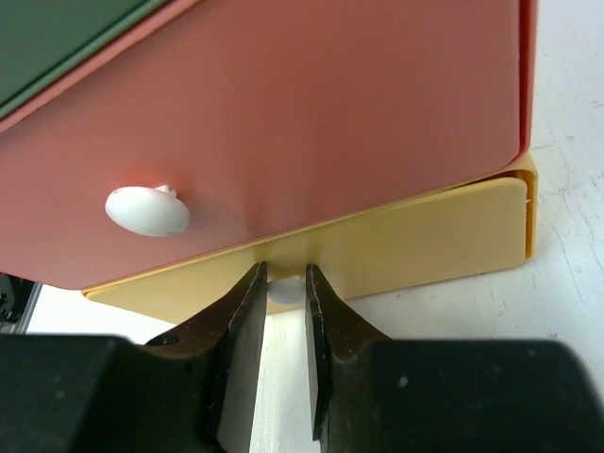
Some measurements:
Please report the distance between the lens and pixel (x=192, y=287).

16.1 centimetres.

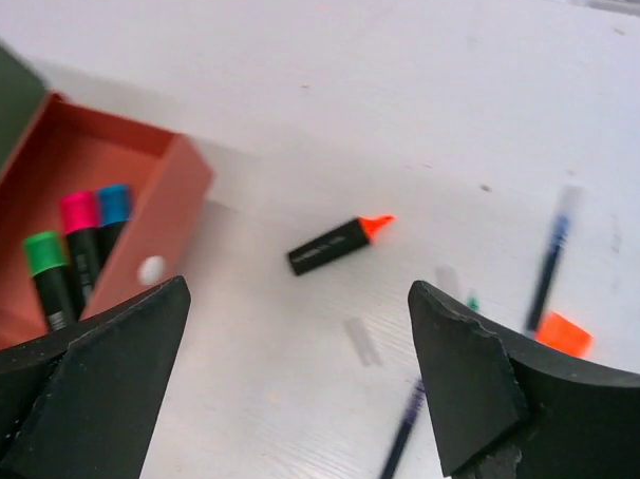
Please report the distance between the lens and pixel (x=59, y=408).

7.5 centimetres.

